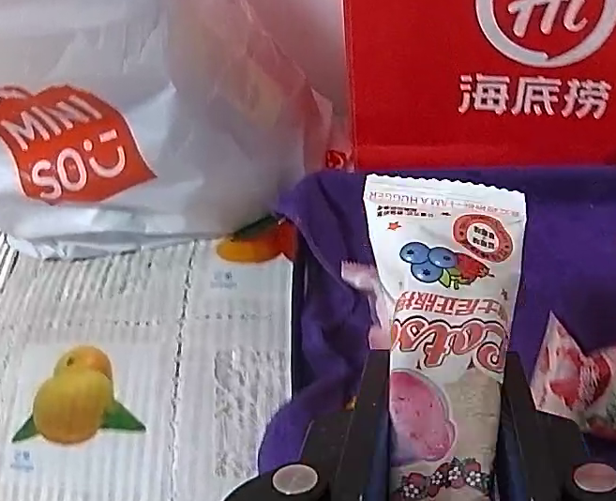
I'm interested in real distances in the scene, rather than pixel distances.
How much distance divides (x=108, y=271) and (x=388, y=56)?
230mm

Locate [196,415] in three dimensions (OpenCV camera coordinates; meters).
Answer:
(-0.064, 0.089, 0.304)

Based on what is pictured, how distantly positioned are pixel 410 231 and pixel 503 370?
3.6 centimetres

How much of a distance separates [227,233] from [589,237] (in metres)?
0.243

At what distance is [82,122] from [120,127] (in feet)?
0.088

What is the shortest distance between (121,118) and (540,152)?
260 millimetres

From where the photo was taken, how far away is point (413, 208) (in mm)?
127

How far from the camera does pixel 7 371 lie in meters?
0.331

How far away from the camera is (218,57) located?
299 mm

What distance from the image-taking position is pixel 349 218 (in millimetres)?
373

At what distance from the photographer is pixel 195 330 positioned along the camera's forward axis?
0.340m

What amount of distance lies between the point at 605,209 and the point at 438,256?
30.3cm

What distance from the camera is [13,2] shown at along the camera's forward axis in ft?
0.710

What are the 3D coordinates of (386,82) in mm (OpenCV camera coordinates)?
(44, -98, 326)

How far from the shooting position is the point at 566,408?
0.845 feet

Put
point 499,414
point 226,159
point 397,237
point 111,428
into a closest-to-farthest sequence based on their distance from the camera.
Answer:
point 499,414 → point 397,237 → point 111,428 → point 226,159

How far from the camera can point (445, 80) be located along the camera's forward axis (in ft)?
1.052

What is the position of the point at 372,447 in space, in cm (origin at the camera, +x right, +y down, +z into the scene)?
(0.9, 3.1, 8.8)

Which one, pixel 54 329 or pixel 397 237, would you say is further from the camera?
pixel 54 329

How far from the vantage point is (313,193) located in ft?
1.165

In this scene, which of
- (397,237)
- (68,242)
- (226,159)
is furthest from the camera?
(68,242)

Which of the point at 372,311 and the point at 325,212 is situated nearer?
the point at 372,311

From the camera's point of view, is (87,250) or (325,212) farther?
(87,250)
